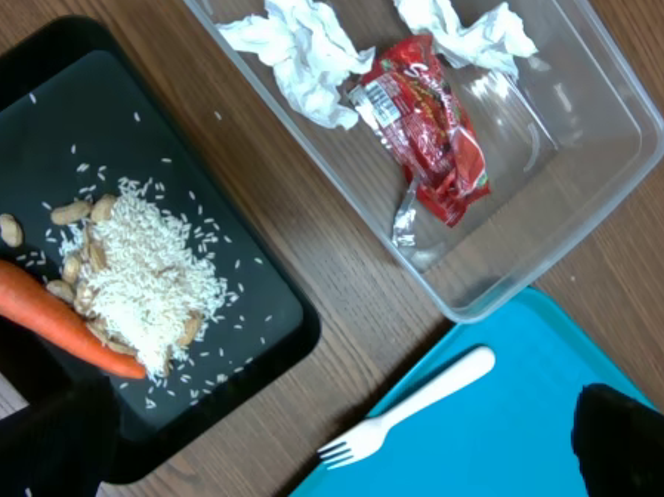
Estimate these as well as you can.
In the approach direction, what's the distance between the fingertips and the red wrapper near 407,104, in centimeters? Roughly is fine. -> 28cm
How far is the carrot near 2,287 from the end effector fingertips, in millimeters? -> 309mm
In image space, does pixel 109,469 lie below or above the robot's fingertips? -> below
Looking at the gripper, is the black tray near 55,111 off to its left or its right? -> left
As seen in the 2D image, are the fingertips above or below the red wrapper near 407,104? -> below
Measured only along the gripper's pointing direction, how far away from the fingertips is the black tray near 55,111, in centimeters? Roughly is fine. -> 26cm
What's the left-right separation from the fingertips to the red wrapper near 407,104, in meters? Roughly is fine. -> right 0.04m
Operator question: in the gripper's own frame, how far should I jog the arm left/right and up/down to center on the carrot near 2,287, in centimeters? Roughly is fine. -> left 22cm, then down 10cm
